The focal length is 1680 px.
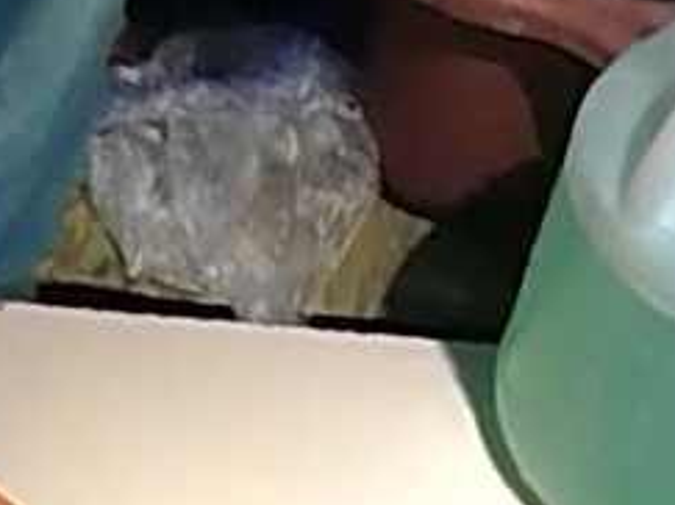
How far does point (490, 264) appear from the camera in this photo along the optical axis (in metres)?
0.889

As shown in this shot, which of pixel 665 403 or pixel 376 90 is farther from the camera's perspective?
pixel 376 90

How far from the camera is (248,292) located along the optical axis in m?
0.847

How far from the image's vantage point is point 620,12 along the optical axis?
735 millimetres

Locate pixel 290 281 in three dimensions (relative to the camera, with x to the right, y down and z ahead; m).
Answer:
(-0.024, 0.015, 0.855)

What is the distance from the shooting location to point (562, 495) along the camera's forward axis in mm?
696

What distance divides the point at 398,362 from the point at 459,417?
0.130ft

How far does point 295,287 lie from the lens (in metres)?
0.853

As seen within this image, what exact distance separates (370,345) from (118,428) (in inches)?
4.89

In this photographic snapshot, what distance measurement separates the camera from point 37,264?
85.0 centimetres

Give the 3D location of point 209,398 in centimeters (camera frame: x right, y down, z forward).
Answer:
(-5.5, 6.3, 72.6)

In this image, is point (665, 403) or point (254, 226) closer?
point (665, 403)

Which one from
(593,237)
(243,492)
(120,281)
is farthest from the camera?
(120,281)

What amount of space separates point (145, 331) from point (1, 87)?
12.6cm

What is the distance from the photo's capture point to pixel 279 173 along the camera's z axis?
0.871 metres

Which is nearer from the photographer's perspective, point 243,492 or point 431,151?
point 243,492

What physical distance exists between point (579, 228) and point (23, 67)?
0.254 meters

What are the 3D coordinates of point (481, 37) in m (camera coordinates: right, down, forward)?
(0.066, -0.099, 0.776)

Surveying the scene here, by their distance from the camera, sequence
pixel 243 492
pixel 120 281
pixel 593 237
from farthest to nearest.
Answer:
1. pixel 120 281
2. pixel 243 492
3. pixel 593 237

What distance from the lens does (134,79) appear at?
867 millimetres

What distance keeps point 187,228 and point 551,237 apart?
26.8cm

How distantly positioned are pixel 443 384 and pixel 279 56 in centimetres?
22.4

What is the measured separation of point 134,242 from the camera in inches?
34.16
